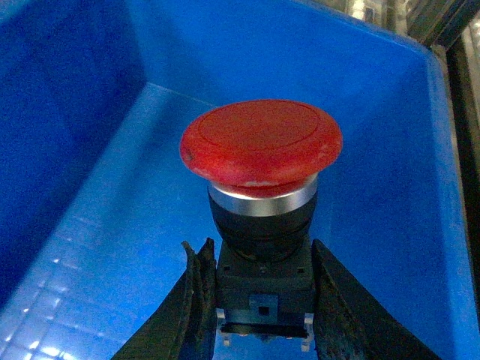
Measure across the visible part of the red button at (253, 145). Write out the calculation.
Real span ≈ 3.9 cm
Edges: (180, 145), (341, 145)
Span in the image = 341 - 180 = 161 px
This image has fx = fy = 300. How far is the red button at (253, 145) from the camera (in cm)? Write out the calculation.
Depth = focal length × real span / span in the image = 300 × 3.9 / 161 = 7.3 cm
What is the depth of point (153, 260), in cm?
28.9
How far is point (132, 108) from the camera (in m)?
0.37
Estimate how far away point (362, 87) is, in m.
0.31
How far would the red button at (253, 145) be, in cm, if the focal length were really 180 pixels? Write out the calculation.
Depth = focal length × real span / span in the image = 180 × 3.9 / 161 = 4.4 cm
